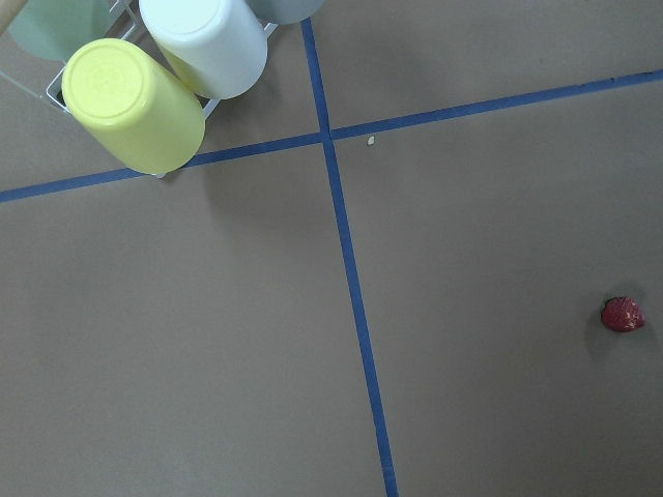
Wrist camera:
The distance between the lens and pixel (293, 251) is 43.1 cm.
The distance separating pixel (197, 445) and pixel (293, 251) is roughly 19.0 cm.
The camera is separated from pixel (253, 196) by 43.5 cm.
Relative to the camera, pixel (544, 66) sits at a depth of 43.7 cm.
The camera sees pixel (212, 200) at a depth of 43.6 cm.
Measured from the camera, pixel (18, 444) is 42.5 cm away.
